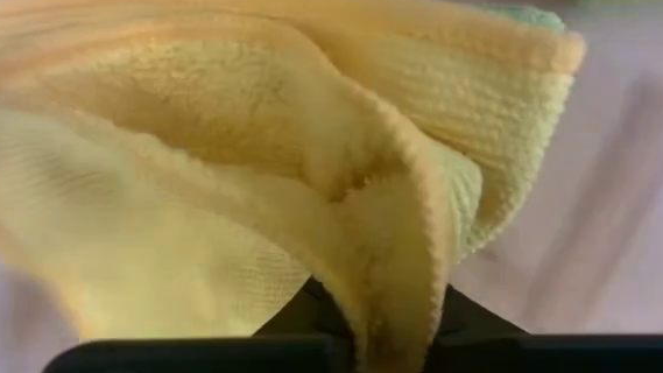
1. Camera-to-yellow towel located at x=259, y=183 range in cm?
about 11.1 cm
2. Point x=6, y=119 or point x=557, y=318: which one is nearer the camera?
point x=6, y=119
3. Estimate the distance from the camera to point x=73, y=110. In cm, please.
about 11.5 cm
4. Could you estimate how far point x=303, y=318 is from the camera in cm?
about 6.2 cm
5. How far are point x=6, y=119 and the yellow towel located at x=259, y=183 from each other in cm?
about 8.2 cm
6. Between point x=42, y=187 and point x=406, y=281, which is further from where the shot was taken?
point x=42, y=187
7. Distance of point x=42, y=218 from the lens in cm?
about 13.2 cm
